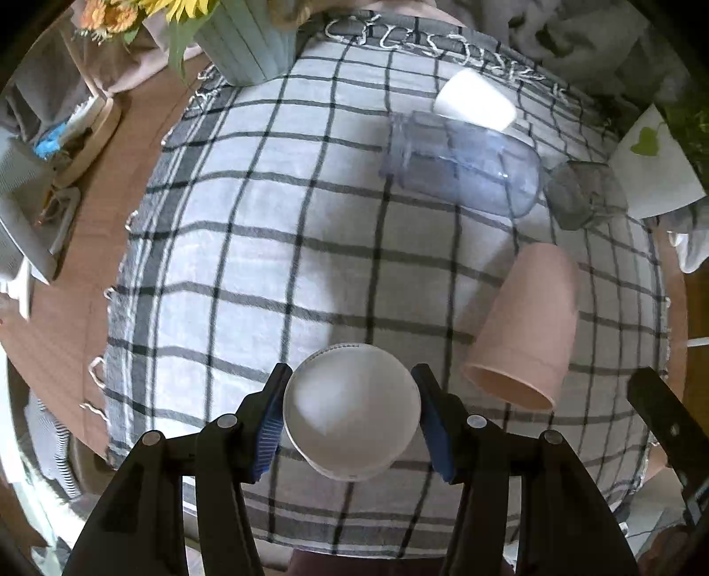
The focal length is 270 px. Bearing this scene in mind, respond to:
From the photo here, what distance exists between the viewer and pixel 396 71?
24.4 centimetres

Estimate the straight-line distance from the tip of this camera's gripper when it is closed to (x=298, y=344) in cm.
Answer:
7.2

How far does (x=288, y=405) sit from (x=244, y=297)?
129 mm

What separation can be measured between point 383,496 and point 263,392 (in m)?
0.16

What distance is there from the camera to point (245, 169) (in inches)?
8.44

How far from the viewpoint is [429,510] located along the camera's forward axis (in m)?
0.17

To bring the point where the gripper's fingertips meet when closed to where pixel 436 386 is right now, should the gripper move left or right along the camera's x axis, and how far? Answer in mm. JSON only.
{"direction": "right", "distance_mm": 32}

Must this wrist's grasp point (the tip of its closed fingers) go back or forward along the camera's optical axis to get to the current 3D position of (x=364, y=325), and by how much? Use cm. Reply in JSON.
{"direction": "forward", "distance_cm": 6.5}

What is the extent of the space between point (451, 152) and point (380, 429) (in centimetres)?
17.2

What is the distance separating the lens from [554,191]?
20.2 cm

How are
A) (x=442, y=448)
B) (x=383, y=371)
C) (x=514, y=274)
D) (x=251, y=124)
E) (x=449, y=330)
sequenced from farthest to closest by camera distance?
(x=251, y=124), (x=449, y=330), (x=514, y=274), (x=383, y=371), (x=442, y=448)

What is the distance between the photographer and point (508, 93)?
0.800 ft

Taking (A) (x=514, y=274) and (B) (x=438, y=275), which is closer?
(A) (x=514, y=274)

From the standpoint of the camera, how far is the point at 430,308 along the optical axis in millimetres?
198

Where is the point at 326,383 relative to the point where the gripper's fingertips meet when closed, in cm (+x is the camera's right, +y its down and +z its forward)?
(-0.8, -0.6, -3.8)

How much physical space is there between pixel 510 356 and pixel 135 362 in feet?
0.96

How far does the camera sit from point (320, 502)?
172mm

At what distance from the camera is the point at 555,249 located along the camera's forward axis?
15.4 cm

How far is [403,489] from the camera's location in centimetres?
17.4

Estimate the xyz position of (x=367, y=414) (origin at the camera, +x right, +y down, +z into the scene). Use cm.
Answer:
(0.6, 3.9, 8.8)

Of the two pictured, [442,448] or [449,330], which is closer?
[442,448]

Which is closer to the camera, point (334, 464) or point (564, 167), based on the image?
point (334, 464)

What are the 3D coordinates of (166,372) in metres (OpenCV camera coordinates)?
(-0.156, 0.060, 0.185)

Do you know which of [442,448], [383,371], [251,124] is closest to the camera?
[442,448]

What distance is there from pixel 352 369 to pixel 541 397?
5.83 inches

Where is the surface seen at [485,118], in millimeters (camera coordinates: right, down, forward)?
(118, -161, 180)

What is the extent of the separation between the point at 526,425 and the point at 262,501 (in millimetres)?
231
